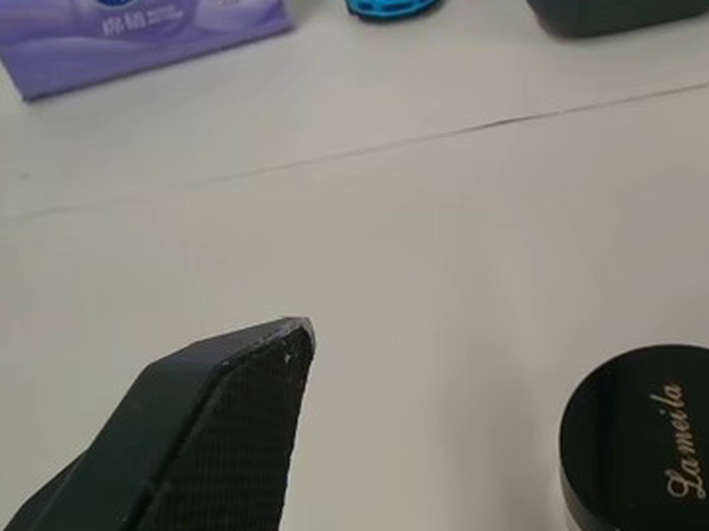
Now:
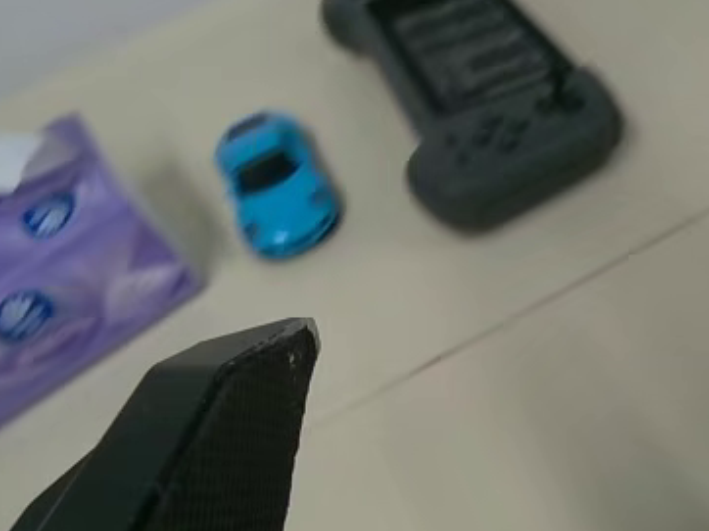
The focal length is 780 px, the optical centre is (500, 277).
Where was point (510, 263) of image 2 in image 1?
[598, 62]
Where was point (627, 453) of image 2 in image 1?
[673, 222]
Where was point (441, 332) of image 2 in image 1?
[515, 99]
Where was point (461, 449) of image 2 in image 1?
[507, 187]
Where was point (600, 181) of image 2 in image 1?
[706, 19]
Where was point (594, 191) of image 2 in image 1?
[698, 26]
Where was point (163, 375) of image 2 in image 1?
on the gripper
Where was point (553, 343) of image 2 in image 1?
[623, 128]
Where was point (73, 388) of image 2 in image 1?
[144, 75]
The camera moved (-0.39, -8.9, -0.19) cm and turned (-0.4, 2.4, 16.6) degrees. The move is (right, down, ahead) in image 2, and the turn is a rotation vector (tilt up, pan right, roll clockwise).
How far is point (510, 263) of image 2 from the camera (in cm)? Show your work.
Match in image 1: (598, 62)
Lens distortion: small
Without the rotation = (598, 62) rotated by (0.4, -2.4, -16.6) degrees = (499, 42)
Disparity in y = 42 - 263 = -221 px
Pixels from centre = 42 - 277 = -235 px
Depth = (focal length * move down - pixels from centre * move ahead) / disparity = (780 * (-8.9) - (-235) * (-0.19)) / (-221) = (-6942 - 44.65) / (-221) = -6986.65 / (-221) = 31.6 cm
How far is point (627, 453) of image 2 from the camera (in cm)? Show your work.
Match in image 1: (673, 222)
Lens distortion: small
Without the rotation = (673, 222) rotated by (0.4, -2.4, -16.6) degrees = (616, 175)
Disparity in y = 175 - 453 = -278 px
Pixels from centre = 175 - 277 = -102 px
Depth = (focal length * move down - pixels from centre * move ahead) / disparity = (780 * (-8.9) - (-102) * (-0.19)) / (-278) = (-6942 - 19.38) / (-278) = -6961.38 / (-278) = 25.0 cm
